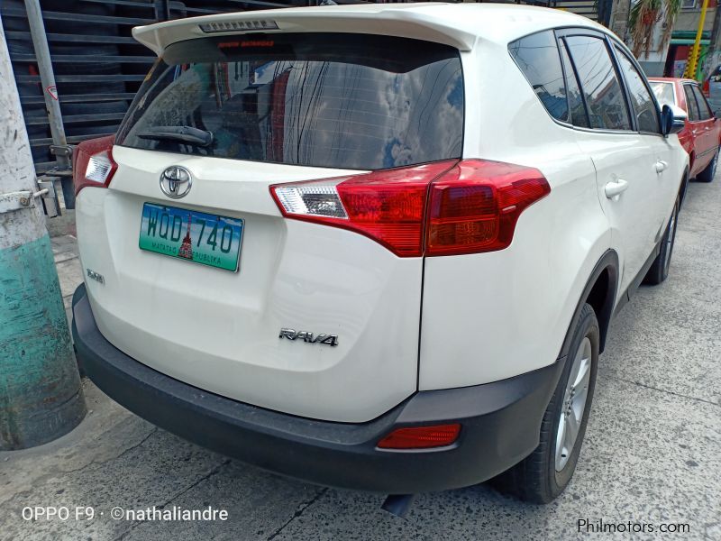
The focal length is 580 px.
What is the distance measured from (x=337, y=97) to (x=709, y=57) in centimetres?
2731

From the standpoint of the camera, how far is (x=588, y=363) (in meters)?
2.34

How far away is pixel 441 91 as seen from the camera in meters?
1.67

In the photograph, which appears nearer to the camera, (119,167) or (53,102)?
(119,167)

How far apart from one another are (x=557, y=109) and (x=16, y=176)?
7.00ft

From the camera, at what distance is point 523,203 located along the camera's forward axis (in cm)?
164

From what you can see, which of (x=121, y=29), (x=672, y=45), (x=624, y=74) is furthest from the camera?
(x=672, y=45)

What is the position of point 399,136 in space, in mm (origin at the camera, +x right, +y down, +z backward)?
(111, -377, -1646)

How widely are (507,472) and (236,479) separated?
1.10 meters

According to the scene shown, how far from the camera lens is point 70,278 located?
4352 millimetres

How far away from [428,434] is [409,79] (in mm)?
1007

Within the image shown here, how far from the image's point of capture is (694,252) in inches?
224

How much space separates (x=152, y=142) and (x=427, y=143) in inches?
39.7

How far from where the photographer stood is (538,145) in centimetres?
189

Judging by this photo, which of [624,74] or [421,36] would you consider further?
[624,74]

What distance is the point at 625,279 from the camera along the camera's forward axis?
9.58 feet

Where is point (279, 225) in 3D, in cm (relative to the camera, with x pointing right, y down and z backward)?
(-23, -13, -164)

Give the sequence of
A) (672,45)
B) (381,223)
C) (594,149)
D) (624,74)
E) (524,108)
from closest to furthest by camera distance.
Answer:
(381,223)
(524,108)
(594,149)
(624,74)
(672,45)

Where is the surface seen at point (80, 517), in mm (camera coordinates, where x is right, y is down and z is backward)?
(-1073, 945, -2238)

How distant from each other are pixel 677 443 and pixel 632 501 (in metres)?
0.54

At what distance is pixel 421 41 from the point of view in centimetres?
173

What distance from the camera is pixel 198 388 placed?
1870mm

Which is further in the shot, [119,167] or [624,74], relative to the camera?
[624,74]
